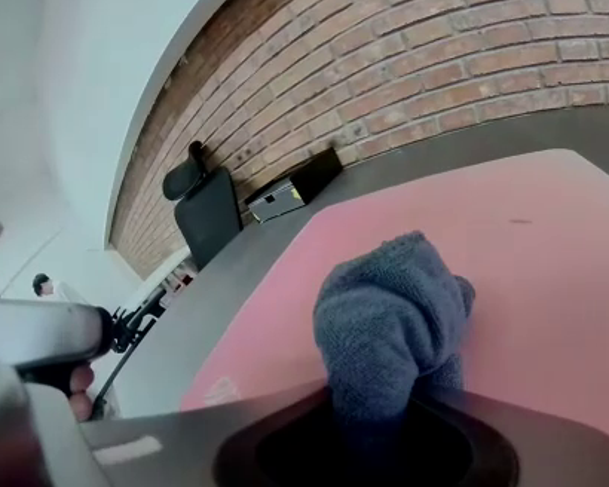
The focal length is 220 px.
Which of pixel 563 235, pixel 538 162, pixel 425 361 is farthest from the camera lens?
pixel 538 162

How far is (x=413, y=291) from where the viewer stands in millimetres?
83

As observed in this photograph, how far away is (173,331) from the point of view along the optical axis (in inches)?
15.83

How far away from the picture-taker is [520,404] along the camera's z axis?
0.182 ft

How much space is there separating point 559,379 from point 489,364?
38mm

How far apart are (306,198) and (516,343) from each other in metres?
0.538

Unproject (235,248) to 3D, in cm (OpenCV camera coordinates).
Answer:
(-18.3, 1.2, 61.3)

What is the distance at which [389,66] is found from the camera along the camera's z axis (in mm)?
485

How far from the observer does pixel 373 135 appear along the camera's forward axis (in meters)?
0.619

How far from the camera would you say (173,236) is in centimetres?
175.4

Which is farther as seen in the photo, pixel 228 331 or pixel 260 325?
pixel 228 331

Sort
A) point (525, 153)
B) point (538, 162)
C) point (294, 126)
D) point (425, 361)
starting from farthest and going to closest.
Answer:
1. point (294, 126)
2. point (525, 153)
3. point (538, 162)
4. point (425, 361)

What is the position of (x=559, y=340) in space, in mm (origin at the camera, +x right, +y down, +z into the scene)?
(128, 49, 61)

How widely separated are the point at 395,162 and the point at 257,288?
406mm

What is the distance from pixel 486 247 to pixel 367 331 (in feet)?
0.463

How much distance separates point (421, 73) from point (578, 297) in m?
0.624

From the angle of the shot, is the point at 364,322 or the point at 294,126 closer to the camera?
the point at 364,322

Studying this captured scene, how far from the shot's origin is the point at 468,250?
0.499ft

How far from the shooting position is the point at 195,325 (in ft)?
1.173

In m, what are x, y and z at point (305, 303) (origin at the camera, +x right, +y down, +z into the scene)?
(-0.001, 0.061, 0.229)

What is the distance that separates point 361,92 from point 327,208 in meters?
0.390

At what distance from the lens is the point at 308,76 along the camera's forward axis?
2.012 feet

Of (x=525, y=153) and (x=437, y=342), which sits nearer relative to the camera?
(x=437, y=342)
